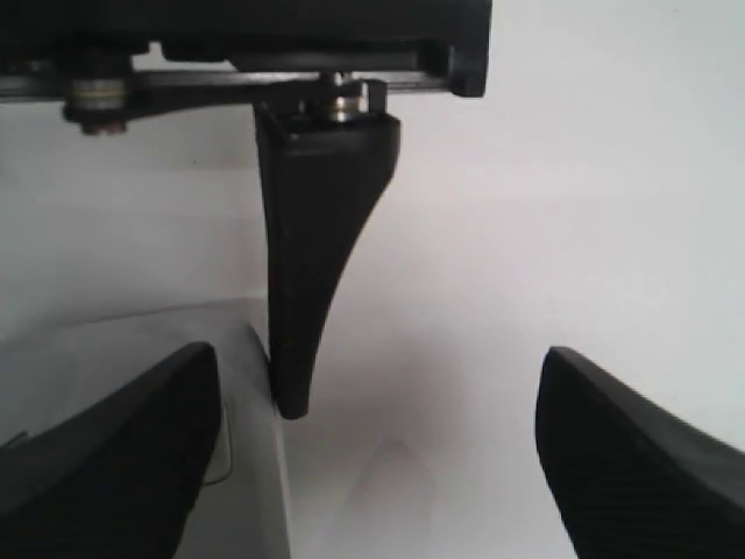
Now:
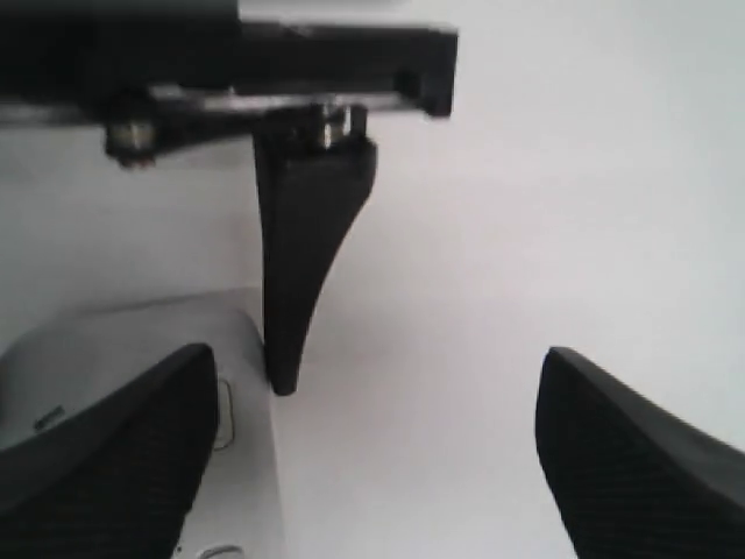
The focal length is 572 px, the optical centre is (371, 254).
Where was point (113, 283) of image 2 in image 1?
[99, 291]
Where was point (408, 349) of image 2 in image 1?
[433, 367]
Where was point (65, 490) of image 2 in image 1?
on the gripper
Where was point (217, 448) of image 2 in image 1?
[211, 483]
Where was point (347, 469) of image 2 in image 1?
[365, 508]
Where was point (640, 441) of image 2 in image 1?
on the gripper
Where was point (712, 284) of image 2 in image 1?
out of view
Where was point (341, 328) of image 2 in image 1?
[357, 343]
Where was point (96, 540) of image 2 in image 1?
on the gripper
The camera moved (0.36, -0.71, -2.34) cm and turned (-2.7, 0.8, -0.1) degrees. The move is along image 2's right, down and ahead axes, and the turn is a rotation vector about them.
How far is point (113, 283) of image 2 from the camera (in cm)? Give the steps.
Match in image 1: (99, 291)
Lens distortion: small
With the camera's turn undone = (99, 291) rotated by (2.7, -0.8, 0.1) degrees = (90, 264)
Disparity in x = 90 - 113 = -23 px
Pixels from centre = 90 - 371 = -281 px
Depth = (focal length * move right - pixels from centre * move ahead) / disparity = (572 * 0.36 - (-281) * (-2.34)) / (-23) = (205.92 - 657.54) / (-23) = -451.62 / (-23) = 19.6 cm
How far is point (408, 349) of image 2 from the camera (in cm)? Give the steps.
Match in image 1: (433, 367)
Lens distortion: small
With the camera's turn undone = (433, 367) rotated by (2.7, -0.8, 0.1) degrees = (424, 339)
Disparity in x = 424 - 408 = 16 px
Pixels from centre = 424 - 371 = 53 px
Depth = (focal length * move right - pixels from centre * move ahead) / disparity = (572 * 0.36 - 53 * (-2.34)) / 16 = (205.92 - (-124.02)) / 16 = 329.94 / 16 = 20.6 cm
